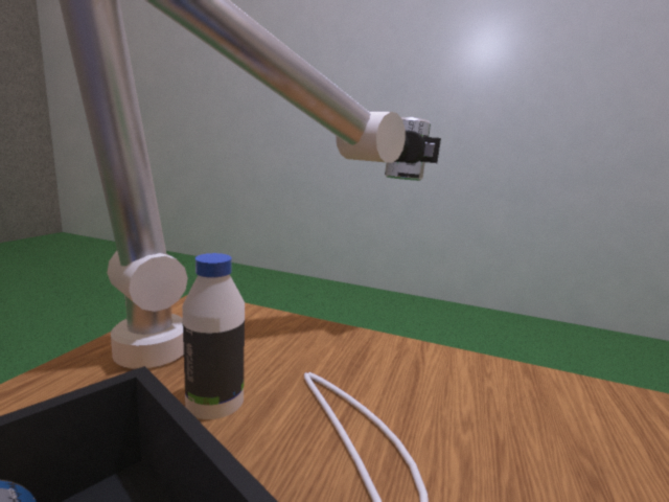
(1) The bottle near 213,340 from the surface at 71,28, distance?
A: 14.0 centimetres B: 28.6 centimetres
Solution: B
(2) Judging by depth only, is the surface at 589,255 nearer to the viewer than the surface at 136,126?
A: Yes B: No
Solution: B
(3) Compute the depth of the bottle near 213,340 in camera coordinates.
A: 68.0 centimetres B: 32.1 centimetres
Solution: B
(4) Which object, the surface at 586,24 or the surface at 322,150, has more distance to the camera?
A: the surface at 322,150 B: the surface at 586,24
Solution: A
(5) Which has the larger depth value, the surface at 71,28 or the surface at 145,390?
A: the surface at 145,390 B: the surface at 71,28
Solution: B
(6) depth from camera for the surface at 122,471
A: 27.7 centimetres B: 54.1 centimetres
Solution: A
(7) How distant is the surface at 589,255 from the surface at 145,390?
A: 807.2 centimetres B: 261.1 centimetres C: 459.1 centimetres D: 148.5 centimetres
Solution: B
